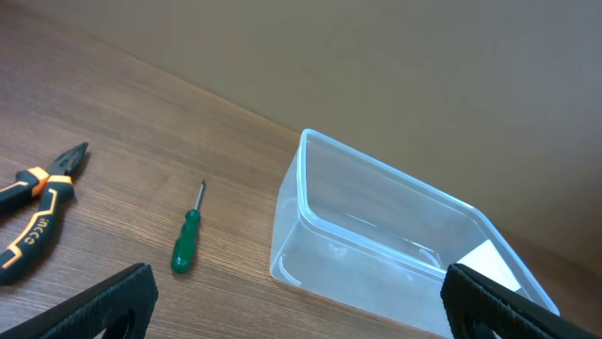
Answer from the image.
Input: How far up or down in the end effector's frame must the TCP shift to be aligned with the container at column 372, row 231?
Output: Down by 20.4 centimetres.
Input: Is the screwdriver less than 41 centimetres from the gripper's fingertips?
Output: Yep.
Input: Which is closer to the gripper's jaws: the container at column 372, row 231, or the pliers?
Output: The pliers.
